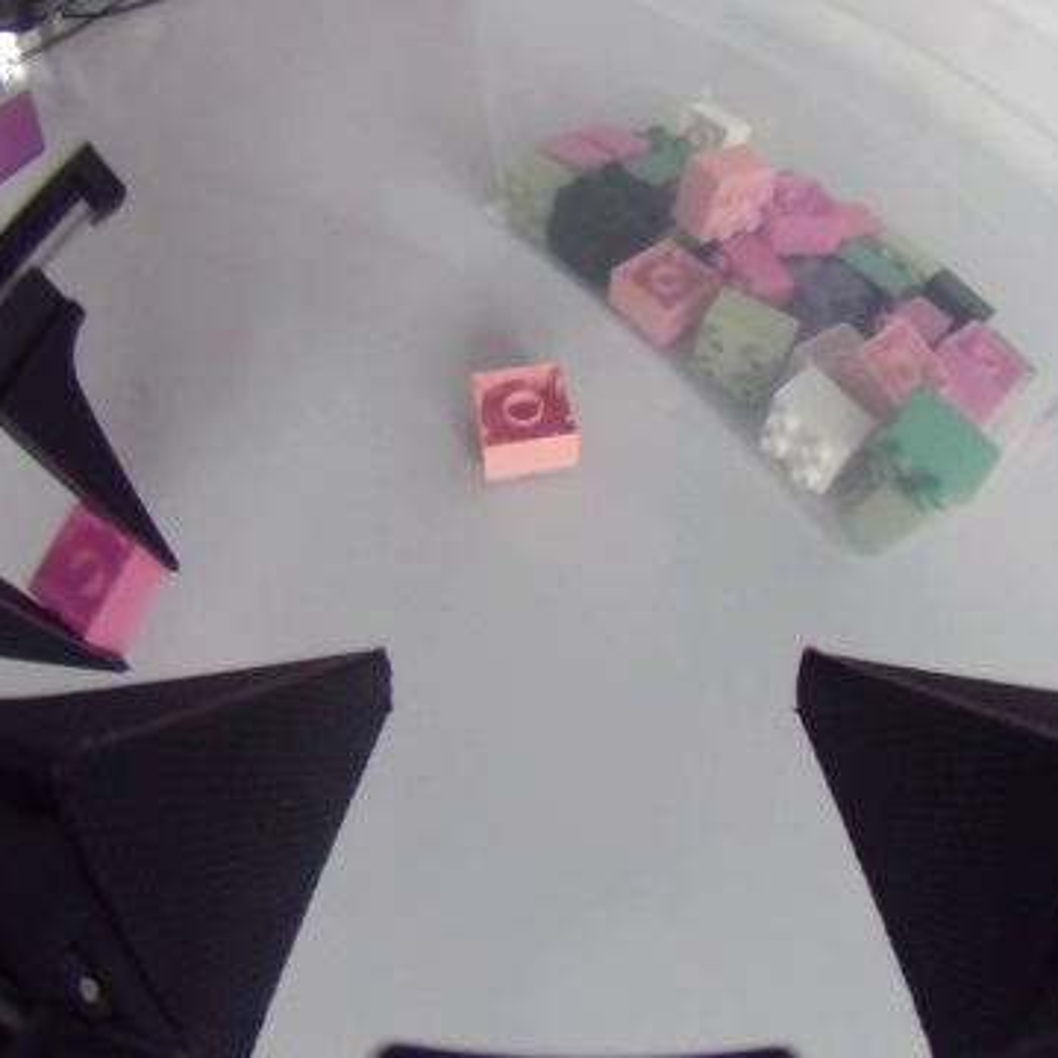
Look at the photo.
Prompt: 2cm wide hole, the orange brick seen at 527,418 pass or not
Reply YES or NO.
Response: NO.

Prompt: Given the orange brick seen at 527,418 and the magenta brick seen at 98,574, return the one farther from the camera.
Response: The orange brick.

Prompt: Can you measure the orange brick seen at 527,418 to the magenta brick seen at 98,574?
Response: 14.4cm.

